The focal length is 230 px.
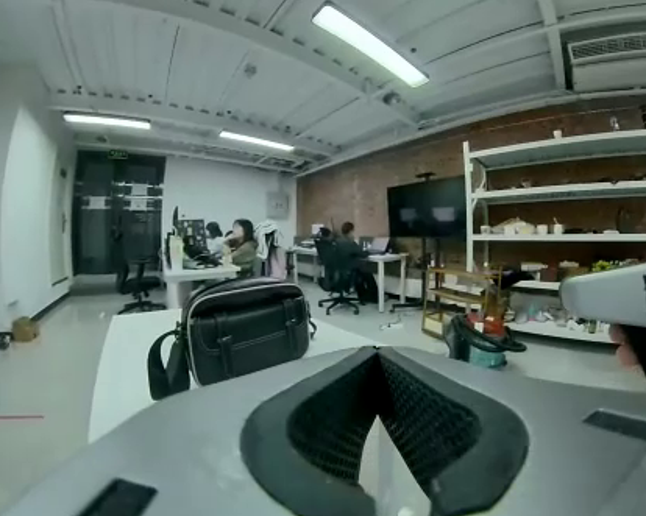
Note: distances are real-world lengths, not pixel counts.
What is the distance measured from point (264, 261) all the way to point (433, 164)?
254.1 centimetres

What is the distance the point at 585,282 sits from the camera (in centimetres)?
8.1

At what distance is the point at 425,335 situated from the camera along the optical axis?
221.7 centimetres

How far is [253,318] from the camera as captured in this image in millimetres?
440

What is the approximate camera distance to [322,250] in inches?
123.58

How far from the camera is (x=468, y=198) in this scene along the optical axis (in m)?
2.002

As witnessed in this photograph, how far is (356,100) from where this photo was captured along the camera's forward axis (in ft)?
8.946

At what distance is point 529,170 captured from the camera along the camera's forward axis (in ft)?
6.113

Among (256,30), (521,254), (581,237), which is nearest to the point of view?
(581,237)

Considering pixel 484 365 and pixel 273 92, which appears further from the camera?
pixel 273 92

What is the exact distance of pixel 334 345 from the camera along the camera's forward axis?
23.39 inches

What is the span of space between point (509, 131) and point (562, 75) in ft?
2.928

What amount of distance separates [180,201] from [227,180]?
1027mm

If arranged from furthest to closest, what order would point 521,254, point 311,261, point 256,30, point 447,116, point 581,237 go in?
point 311,261 → point 447,116 → point 521,254 → point 256,30 → point 581,237

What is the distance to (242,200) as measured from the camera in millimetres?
5005

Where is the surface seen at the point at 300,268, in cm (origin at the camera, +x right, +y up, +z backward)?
(-53.3, -25.9, -564.1)

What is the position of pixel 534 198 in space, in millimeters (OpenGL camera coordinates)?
(2145, 589, -1785)

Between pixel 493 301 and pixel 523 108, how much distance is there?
225.1cm

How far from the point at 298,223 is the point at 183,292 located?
3.475 metres

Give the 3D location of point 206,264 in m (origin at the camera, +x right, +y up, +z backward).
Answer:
(-1.001, -0.063, -2.021)

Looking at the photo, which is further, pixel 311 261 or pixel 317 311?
pixel 311 261

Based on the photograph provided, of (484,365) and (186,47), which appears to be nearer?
(484,365)

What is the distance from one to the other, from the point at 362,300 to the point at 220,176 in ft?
12.203
